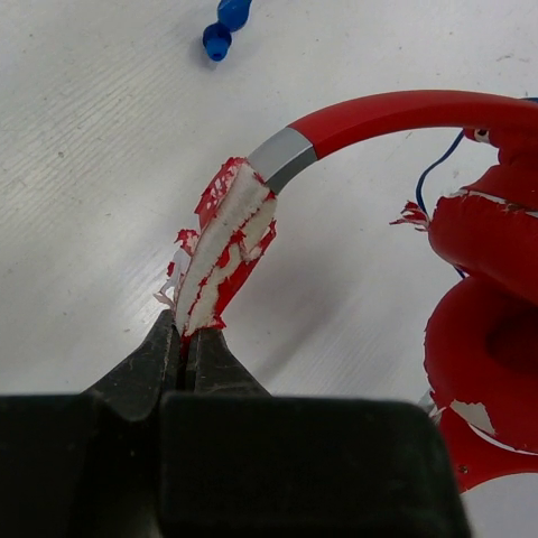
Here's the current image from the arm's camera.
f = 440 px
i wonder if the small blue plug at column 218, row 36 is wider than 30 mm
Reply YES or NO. NO
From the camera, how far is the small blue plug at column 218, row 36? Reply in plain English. Approximately 239 mm.
